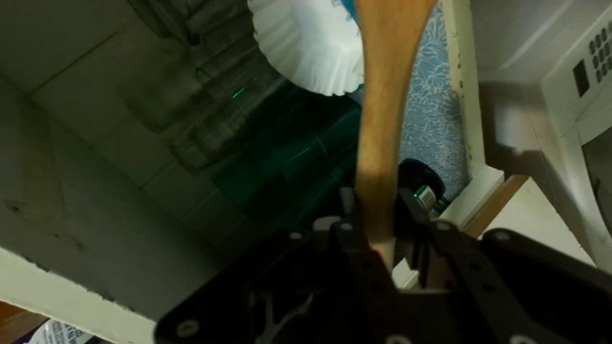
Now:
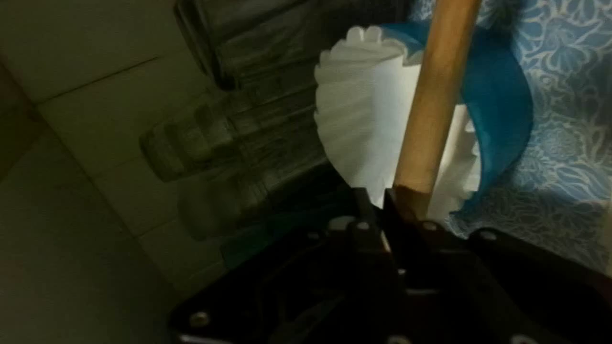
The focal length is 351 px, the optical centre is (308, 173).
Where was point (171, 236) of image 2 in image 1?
[169, 181]
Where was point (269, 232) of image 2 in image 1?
[247, 156]
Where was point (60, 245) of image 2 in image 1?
[104, 191]
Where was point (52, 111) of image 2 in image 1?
[45, 98]
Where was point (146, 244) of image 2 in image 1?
[150, 192]
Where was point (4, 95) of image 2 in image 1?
[10, 91]
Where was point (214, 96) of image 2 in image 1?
[174, 55]
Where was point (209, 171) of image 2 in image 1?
[187, 118]
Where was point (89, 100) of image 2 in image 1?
[72, 82]
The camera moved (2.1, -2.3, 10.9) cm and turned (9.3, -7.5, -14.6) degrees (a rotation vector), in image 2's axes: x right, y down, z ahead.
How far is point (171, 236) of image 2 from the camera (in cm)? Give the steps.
Match in image 1: (169, 181)
Lens distortion: small
Without the rotation = (169, 181) rotated by (-9.3, 7.5, 14.6) degrees = (214, 208)
Disparity in x = 214 - 171 = 43 px
Pixels from centre = 214 - 308 = -94 px
Depth = (focal length * move right - pixels from centre * move ahead) / disparity = (351 * 2.1 - (-94) * 10.9) / 43 = (737.1 - (-1024.6)) / 43 = 1761.7 / 43 = 41.0 cm
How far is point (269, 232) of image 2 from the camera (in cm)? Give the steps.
Match in image 1: (247, 156)
Lens distortion: small
Without the rotation = (247, 156) rotated by (-9.3, 7.5, 14.6) degrees = (292, 204)
Disparity in y = 204 - 232 = -28 px
Pixels from centre = 204 - 173 = 31 px
Depth = (focal length * move down - pixels from centre * move ahead) / disparity = (351 * (-2.3) - 31 * 10.9) / (-28) = (-807.3 - 337.9) / (-28) = -1145.2 / (-28) = 40.9 cm
